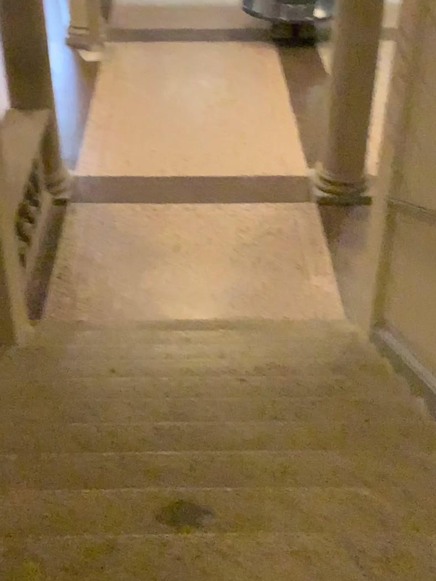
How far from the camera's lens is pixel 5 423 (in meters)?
4.01

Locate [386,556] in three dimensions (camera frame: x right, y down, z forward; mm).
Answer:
(519, 819, 2759)

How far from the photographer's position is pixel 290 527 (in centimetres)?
296

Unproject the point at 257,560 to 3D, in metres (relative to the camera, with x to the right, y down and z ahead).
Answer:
(0.12, 0.82, 2.72)

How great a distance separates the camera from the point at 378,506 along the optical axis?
311 cm

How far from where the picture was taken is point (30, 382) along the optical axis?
15.1 ft

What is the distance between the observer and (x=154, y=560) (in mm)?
2718

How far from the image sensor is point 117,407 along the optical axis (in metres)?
4.23

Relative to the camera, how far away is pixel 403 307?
475 centimetres

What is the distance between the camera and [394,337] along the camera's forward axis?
494 cm

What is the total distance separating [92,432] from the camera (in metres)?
3.90
